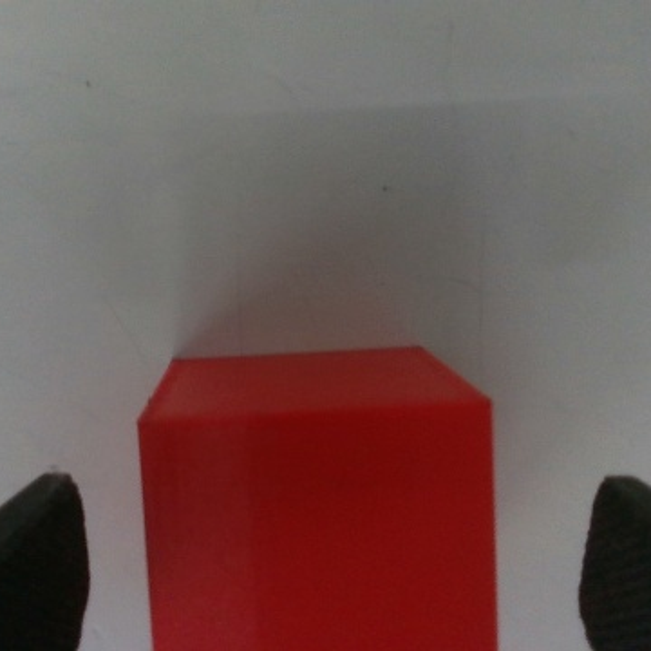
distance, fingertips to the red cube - 0.9 centimeters
